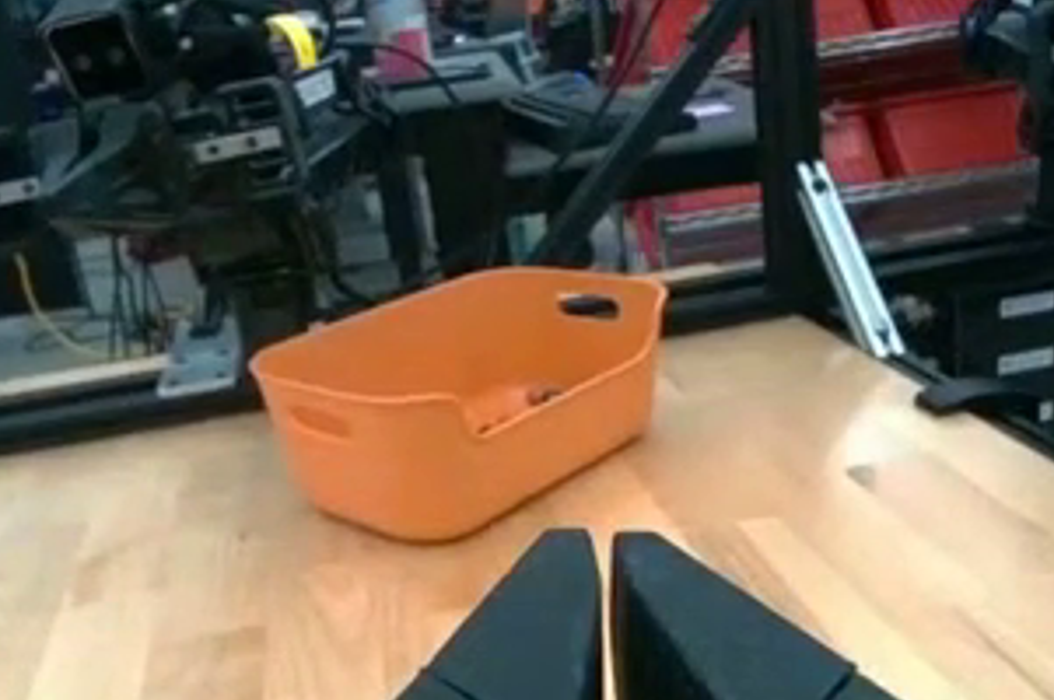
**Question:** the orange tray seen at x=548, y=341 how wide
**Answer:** 20.9 centimetres

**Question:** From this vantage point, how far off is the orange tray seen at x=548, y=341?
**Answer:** 66.7 centimetres

